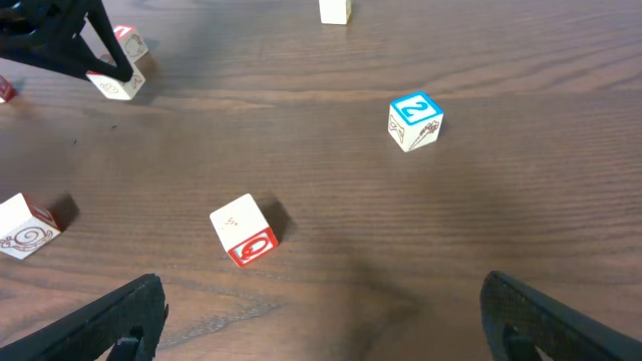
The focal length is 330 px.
If a vertical line is drawn on the image halfway between the block located at (242, 227) and the white cube located at (415, 118), is the block located at (242, 227) to its right or left?
Answer: Left.
If a vertical crop line were drawn between the block located at (242, 227) and the white cube located at (415, 118), which side, left or right, should you keep to retain the block located at (242, 227)?
Answer: Left.
Which of the white cube located at (415, 118) or the block located at (242, 227) would a wiper moving downward from the image's top border reach sooner?
Answer: The white cube.
